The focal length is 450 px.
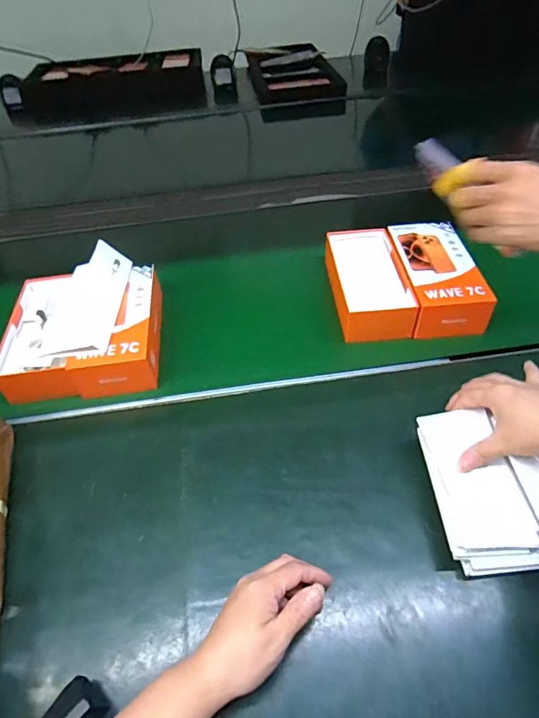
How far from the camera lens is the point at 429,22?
4.403 feet

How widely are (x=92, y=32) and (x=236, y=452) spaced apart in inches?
61.35

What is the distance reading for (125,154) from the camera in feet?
4.235

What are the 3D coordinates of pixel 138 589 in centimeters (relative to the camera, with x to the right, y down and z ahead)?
(-11.9, 20.8, 40.5)

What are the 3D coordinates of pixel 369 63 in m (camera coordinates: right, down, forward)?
(0.279, -0.823, 1.249)

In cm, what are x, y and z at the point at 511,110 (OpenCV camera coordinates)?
(73.2, -75.3, 135.4)

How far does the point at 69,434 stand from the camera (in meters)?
0.481

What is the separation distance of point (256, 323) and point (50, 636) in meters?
0.425

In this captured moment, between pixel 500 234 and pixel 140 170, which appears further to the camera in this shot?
pixel 140 170

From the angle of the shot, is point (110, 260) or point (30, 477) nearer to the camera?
point (30, 477)

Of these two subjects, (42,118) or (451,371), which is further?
(42,118)

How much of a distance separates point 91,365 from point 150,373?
6.6cm

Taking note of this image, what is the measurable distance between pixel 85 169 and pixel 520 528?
137.7 centimetres

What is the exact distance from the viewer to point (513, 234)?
1.320ft

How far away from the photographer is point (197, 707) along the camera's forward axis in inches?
11.99

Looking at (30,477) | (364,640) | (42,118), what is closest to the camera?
(364,640)

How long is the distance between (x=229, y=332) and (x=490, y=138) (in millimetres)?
1276

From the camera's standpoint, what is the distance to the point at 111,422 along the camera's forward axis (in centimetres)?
50.3

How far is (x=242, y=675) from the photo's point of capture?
1.036ft

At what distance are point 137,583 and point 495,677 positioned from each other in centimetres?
30.8

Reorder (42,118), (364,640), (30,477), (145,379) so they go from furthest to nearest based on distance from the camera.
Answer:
(42,118) > (145,379) > (30,477) > (364,640)

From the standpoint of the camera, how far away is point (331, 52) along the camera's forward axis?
1397mm

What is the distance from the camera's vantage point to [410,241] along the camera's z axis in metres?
0.628
